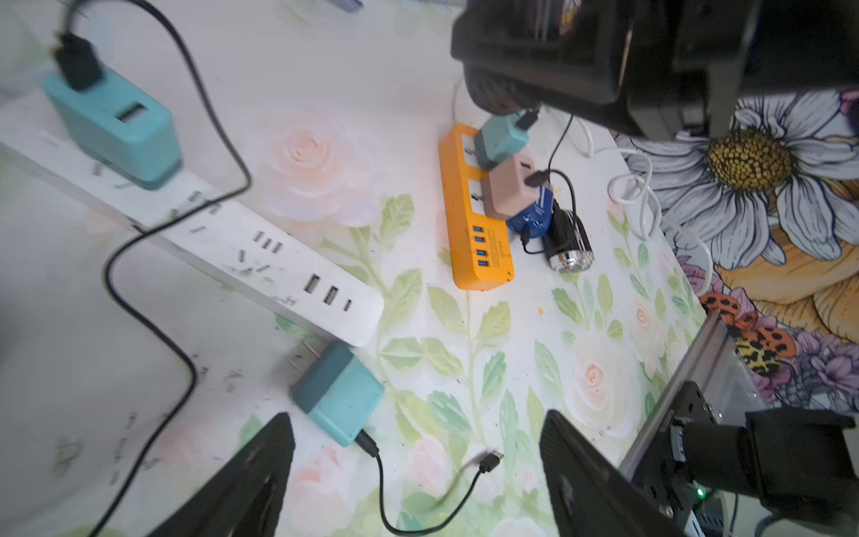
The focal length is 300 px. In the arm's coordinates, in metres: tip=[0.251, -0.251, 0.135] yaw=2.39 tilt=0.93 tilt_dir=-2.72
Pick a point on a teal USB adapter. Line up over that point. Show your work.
Teal USB adapter: pixel (341, 394)
Spot straight below the gripper: (340, 406)
Error right in the picture: about 0.000 m
Error up in the picture: about 0.007 m
Picture right, in the arm's axes = (cos(yaw), sin(yaw)) = (cos(2.39), sin(2.39)) = (-0.731, 0.683)
Picture up, in the arm's axes = (-sin(yaw), cos(yaw)) = (-0.683, -0.731)
Move = error right * picture right + error up * picture up = 0.000 * (-0.731, 0.683) + 0.007 * (-0.683, -0.731) = (-0.005, -0.005) m
New position = tip + move = (0.251, -0.251) + (-0.005, -0.005) = (0.246, -0.256) m
Distance to move = sqrt((-0.005)^2 + (-0.005)^2) = 0.007 m
Lined up before the move (within 0.02 m)? 0.007 < 0.02, so yes
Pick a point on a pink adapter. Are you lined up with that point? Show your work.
Pink adapter: pixel (511, 195)
Spot straight below the gripper: (340, 406)
Error right in the picture: about 0.128 m
Error up in the picture: about 0.158 m
Picture right, in the arm's axes = (cos(yaw), sin(yaw)) = (cos(2.39), sin(2.39)) = (-0.731, 0.683)
Picture up, in the arm's axes = (-sin(yaw), cos(yaw)) = (-0.683, -0.731)
Move = error right * picture right + error up * picture up = 0.128 * (-0.731, 0.683) + 0.158 * (-0.683, -0.731) = (-0.201, -0.028) m
New position = tip + move = (0.251, -0.251) + (-0.201, -0.028) = (0.050, -0.279) m
Distance to move = sqrt((-0.201)^2 + (-0.028)^2) = 0.203 m
Lined up (within 0.02 m)? 0.203 >= 0.02, so no
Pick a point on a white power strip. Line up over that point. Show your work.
White power strip: pixel (260, 260)
Spot straight below the gripper: (340, 406)
Error right in the picture: about -0.057 m
Error up in the picture: about 0.080 m
Picture right, in the arm's axes = (cos(yaw), sin(yaw)) = (cos(2.39), sin(2.39)) = (-0.731, 0.683)
Picture up, in the arm's axes = (-sin(yaw), cos(yaw)) = (-0.683, -0.731)
Move = error right * picture right + error up * picture up = -0.057 * (-0.731, 0.683) + 0.080 * (-0.683, -0.731) = (-0.013, -0.097) m
New position = tip + move = (0.251, -0.251) + (-0.013, -0.097) = (0.238, -0.348) m
Distance to move = sqrt((-0.013)^2 + (-0.097)^2) = 0.098 m
Lined up before the move (within 0.02 m)? 0.098 >= 0.02, so no
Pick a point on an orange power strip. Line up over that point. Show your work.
Orange power strip: pixel (475, 233)
Spot straight below the gripper: (340, 406)
Error right in the picture: about 0.113 m
Error up in the picture: about 0.134 m
Picture right, in the arm's axes = (cos(yaw), sin(yaw)) = (cos(2.39), sin(2.39)) = (-0.731, 0.683)
Picture up, in the arm's axes = (-sin(yaw), cos(yaw)) = (-0.683, -0.731)
Move = error right * picture right + error up * picture up = 0.113 * (-0.731, 0.683) + 0.134 * (-0.683, -0.731) = (-0.174, -0.021) m
New position = tip + move = (0.251, -0.251) + (-0.174, -0.021) = (0.077, -0.272) m
Distance to move = sqrt((-0.174)^2 + (-0.021)^2) = 0.175 m
Lined up before the move (within 0.02 m)? 0.175 >= 0.02, so no
